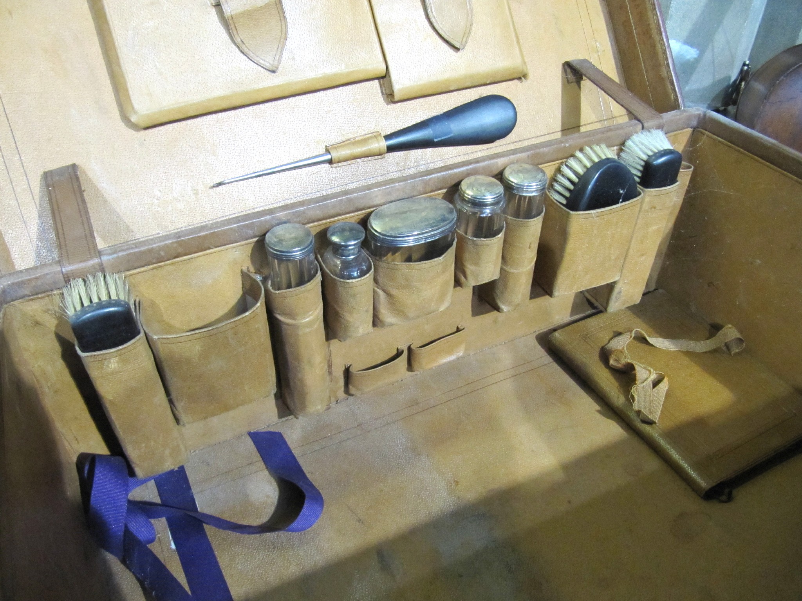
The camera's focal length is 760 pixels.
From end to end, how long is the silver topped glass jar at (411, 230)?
It's about 7.9 cm long.

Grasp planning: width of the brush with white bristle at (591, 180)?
Best guess: 7.8 cm.

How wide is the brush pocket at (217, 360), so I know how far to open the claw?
Approximately 11.2 cm.

